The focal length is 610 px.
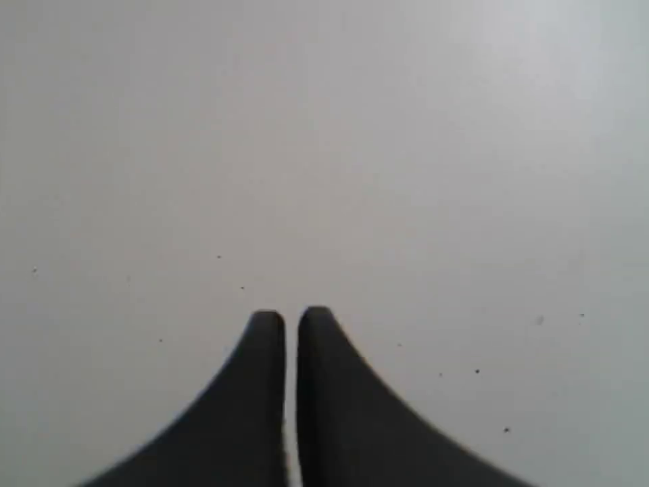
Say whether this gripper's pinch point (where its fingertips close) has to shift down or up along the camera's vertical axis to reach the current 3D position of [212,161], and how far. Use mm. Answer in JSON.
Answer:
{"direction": "up", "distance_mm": 53}

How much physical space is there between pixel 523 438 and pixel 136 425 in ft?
0.459

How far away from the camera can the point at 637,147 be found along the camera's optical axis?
23.2 centimetres

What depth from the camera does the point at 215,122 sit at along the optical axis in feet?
0.730

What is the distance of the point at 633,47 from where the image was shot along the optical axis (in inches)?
9.12

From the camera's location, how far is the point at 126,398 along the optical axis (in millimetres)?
223

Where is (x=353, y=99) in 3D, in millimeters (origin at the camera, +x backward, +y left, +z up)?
(-226, -11, 54)

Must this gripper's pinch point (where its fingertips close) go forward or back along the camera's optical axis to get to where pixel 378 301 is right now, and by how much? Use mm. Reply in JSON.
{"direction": "forward", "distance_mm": 104}

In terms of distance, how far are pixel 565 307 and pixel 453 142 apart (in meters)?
0.072

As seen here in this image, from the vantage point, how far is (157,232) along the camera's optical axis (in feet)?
0.729

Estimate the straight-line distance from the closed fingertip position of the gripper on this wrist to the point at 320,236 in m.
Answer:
0.106

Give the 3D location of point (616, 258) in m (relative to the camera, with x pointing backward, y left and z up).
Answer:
(-0.232, -0.106, -0.005)

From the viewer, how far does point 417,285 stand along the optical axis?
22.8cm

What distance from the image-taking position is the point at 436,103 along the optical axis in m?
0.227

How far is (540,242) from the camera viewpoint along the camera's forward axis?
0.230 metres

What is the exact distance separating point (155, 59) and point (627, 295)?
0.193m

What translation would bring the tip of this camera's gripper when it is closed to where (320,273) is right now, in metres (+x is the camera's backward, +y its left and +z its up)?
(-0.103, -0.006, 0.011)

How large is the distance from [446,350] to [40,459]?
15.3 cm

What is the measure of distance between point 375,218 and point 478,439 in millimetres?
88

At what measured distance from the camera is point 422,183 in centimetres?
22.7

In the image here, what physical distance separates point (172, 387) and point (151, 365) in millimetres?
11

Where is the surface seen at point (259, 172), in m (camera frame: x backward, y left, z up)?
(-0.224, 0.024, 0.027)
